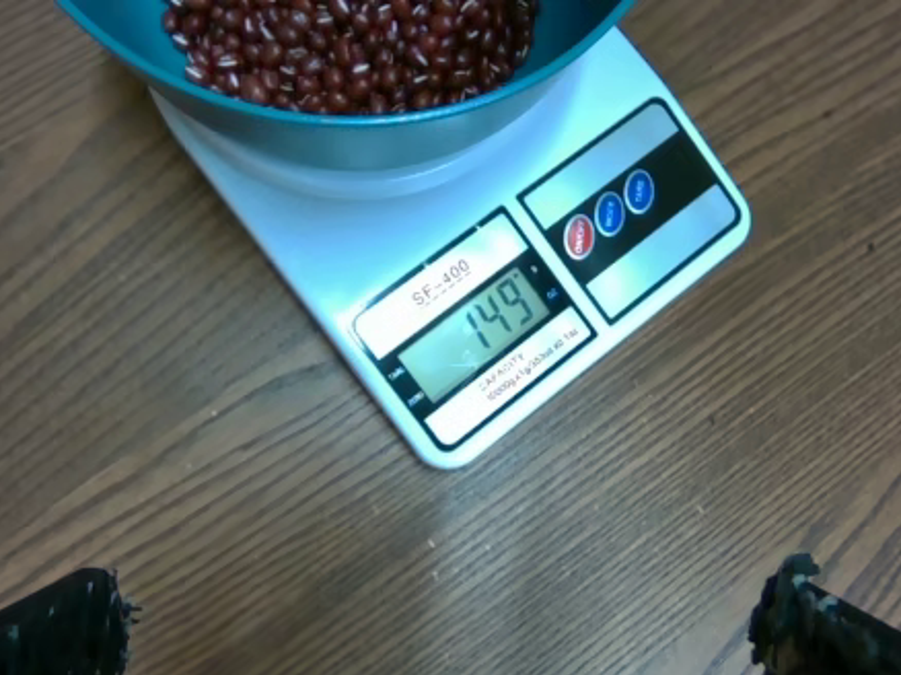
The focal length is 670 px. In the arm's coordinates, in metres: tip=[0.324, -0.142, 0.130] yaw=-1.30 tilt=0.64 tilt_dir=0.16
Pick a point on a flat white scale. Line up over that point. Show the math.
Flat white scale: pixel (655, 124)
Going straight down, the gripper lands at: (414, 539)
Gap right in the image ≈ 0.084 m
Gap up in the image ≈ 0.148 m
Image right, in the arm's axes = (cos(yaw), sin(yaw)) = (cos(-1.30), sin(-1.30)) = (0.267, -0.964)
Image up, in the arm's axes = (-sin(yaw), cos(yaw)) = (0.964, 0.267)
Move = gap right × image right + gap up × image up = 0.084 × (0.267, -0.964) + 0.148 × (0.964, 0.267) = (0.165, -0.041) m
Target = tip + move = (0.324, -0.142) + (0.165, -0.041) = (0.489, -0.183) m
Distance to move = √(0.165² + (-0.041)²) = 0.170 m
Lined up before the move (within 0.02 m)? 0.170 ≥ 0.02, so no
